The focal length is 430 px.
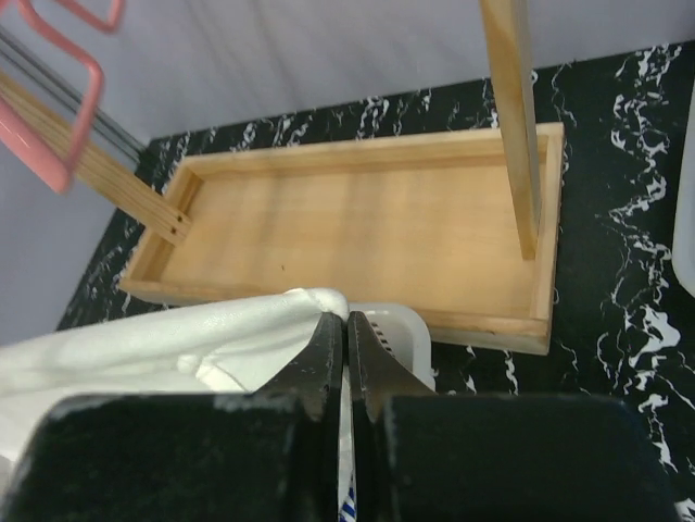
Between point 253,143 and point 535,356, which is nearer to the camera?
point 535,356

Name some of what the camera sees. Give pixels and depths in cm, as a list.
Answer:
- cloth (250, 337): 16.2 cm

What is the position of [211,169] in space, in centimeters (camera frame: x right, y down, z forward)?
(-22.6, -15.5, 68.2)

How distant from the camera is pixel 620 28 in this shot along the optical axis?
49.0cm

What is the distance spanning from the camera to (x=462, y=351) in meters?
0.427

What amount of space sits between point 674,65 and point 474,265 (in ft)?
1.074

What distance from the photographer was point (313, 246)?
56.0 centimetres

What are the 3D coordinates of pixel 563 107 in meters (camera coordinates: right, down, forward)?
(0.257, -0.192, 0.512)

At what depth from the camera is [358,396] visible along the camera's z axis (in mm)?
78

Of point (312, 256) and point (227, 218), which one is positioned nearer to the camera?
point (312, 256)

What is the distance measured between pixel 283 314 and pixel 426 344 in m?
0.207

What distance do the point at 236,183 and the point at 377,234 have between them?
284 millimetres

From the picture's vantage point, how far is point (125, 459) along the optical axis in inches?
1.22

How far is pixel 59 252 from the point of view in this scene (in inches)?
30.44

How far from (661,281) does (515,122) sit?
232 mm

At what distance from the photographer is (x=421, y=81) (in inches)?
24.22

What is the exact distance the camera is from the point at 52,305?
0.763 m
